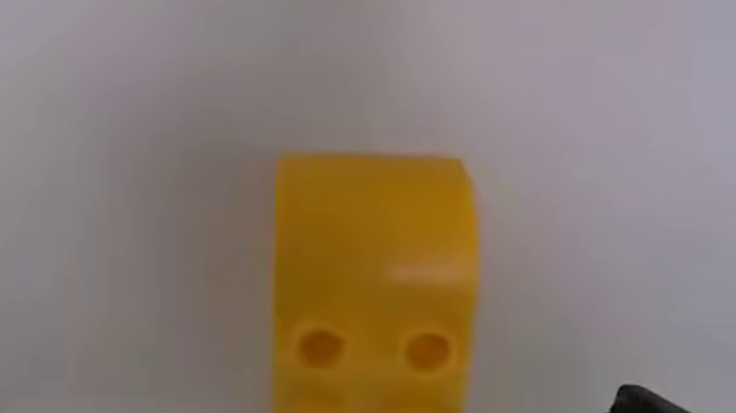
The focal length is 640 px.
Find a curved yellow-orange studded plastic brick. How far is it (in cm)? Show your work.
Position in the image: (376, 232)
Opposite edges: (273, 315), (472, 319)
Size in the image = √((472 - 273)² + (319 - 315)²) = 199 px
Real size ≈ 3.0 cm
Depth = focal length × real size / size in the image = 640 × 3.0 / 199 = 9.6 cm
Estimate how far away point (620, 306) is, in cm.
12.1
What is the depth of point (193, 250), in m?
0.118
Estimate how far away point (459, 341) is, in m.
0.096
